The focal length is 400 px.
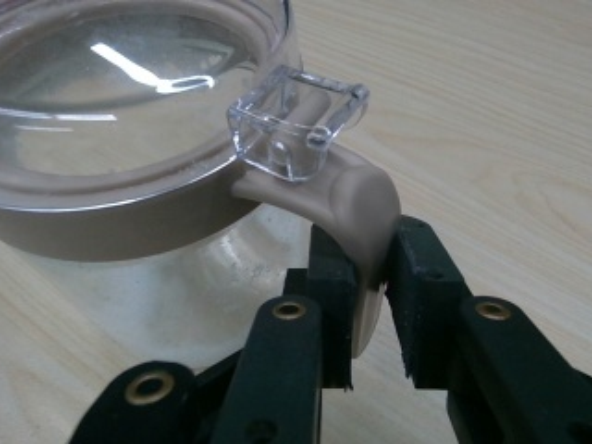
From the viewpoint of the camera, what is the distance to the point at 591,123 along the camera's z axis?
0.21 m

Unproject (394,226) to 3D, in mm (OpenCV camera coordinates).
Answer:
(24, 1, 95)

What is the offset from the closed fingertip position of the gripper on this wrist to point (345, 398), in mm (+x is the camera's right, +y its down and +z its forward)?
(-2, 54, 24)

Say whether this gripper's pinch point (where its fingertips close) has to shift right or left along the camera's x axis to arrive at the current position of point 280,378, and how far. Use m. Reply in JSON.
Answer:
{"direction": "left", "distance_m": 0.021}

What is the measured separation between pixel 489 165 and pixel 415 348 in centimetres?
15.2

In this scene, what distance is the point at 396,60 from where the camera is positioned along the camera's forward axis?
0.25 m

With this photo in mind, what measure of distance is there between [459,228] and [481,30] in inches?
7.13

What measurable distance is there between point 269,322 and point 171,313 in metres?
0.09

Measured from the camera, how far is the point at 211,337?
146mm

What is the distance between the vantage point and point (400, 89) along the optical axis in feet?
0.77

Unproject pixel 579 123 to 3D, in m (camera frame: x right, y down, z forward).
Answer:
(0.163, -0.057, 0.215)

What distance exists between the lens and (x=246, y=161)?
0.300ft

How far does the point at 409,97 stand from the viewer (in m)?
0.23

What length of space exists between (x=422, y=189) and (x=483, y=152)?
1.79 inches

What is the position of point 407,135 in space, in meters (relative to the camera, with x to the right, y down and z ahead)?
(0.060, -0.046, 0.211)

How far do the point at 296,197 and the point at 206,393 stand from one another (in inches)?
1.71

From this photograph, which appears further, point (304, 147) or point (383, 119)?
point (383, 119)

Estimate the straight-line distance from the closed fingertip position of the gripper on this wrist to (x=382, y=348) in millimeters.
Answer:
54

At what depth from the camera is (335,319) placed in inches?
2.98

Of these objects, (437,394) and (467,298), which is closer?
(467,298)

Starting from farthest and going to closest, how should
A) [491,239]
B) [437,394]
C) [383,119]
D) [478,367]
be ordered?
[383,119] > [491,239] > [437,394] > [478,367]

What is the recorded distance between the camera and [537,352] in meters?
0.06

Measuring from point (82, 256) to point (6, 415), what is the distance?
0.263 feet

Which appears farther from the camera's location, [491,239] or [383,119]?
[383,119]

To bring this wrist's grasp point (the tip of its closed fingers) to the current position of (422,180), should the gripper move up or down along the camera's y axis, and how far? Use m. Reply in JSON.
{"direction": "up", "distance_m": 0.027}

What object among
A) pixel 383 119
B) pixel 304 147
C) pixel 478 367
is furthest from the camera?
pixel 383 119

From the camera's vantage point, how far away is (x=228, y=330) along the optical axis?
0.15m
